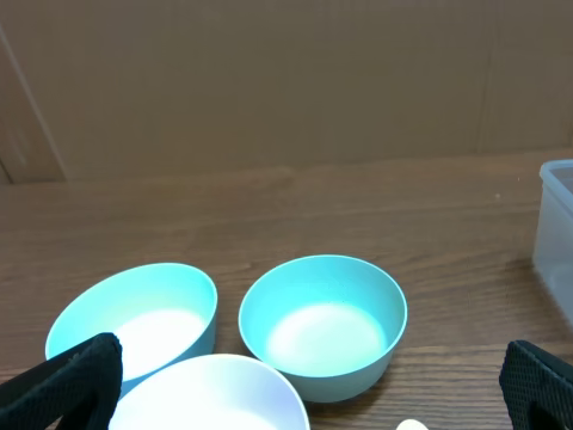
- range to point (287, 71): 0.543 metres
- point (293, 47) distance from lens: 0.526 metres
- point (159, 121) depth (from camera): 0.598 metres
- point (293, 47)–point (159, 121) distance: 0.229 metres
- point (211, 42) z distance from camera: 0.532 metres
